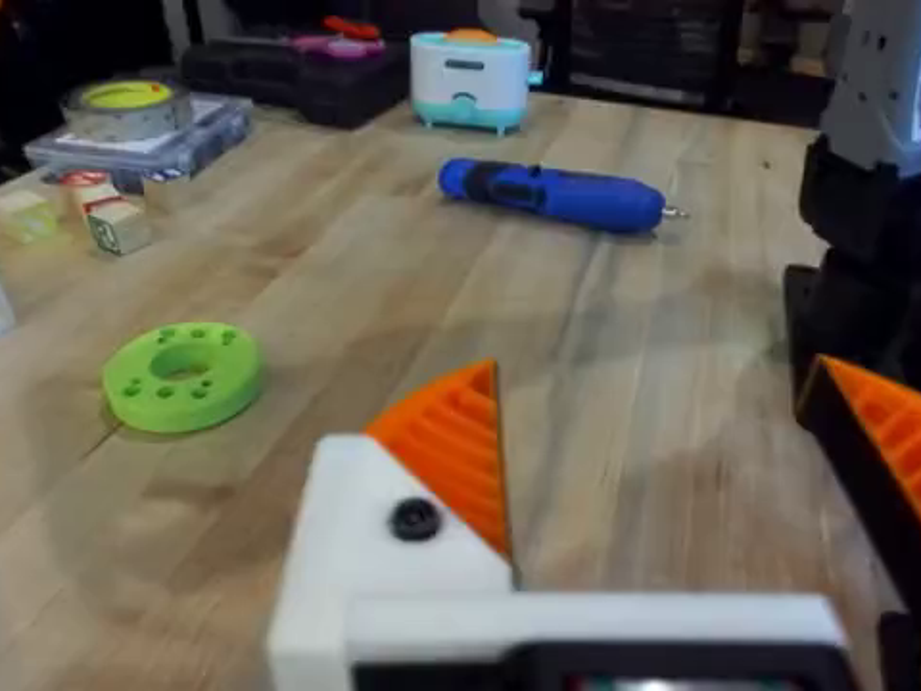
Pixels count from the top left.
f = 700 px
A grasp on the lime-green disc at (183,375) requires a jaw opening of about 9 centimeters.
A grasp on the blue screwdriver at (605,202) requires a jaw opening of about 4 centimeters.
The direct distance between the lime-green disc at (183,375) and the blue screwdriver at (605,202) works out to 36 centimeters.
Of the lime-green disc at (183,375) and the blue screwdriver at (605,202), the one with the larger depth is the blue screwdriver.
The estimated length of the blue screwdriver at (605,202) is 22 centimeters.
